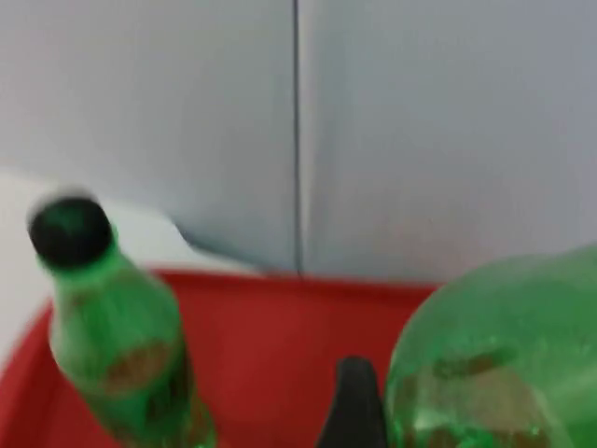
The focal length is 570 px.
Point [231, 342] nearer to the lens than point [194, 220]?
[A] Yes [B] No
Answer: [A]
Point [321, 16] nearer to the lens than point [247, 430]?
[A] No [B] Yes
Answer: [B]
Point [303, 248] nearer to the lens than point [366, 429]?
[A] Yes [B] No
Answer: [B]
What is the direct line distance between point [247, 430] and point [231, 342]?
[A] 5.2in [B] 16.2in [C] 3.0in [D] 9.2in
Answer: [C]
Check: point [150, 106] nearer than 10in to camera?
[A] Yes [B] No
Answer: [B]
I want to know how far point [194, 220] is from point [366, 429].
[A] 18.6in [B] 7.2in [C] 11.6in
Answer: [A]
